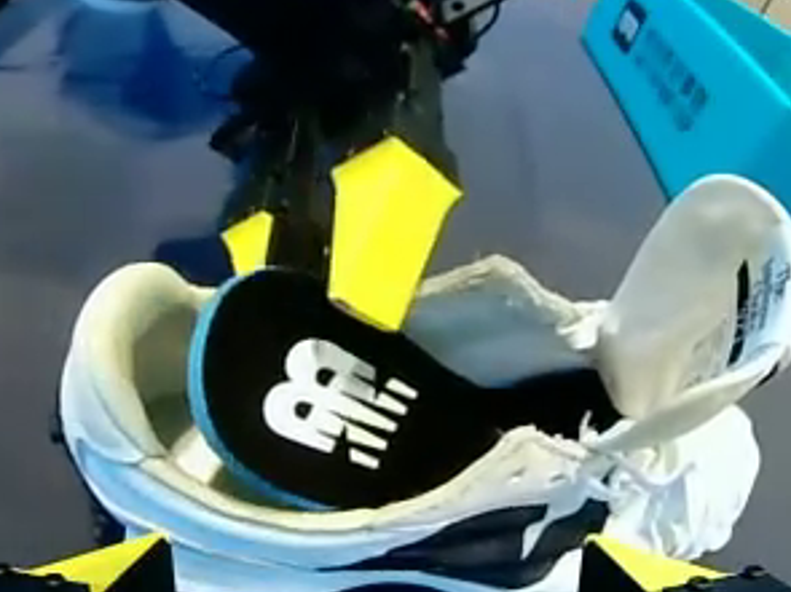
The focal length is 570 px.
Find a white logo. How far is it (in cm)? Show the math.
Location: (331, 403)
Endpoints: (311, 449), (360, 359)
Size in pixels = sqrt((360 - 311)^2 + (449 - 359)^2) = 102 px
Actual size ≈ 2.6 cm
Depth = focal length * actual size / size in pixels = 570 * 2.6 / 102 = 14.5 cm
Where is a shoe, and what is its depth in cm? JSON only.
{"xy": [623, 437], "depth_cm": 13.1}
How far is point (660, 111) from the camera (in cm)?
42.9
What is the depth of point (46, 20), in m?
0.400
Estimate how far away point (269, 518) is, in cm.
13.7
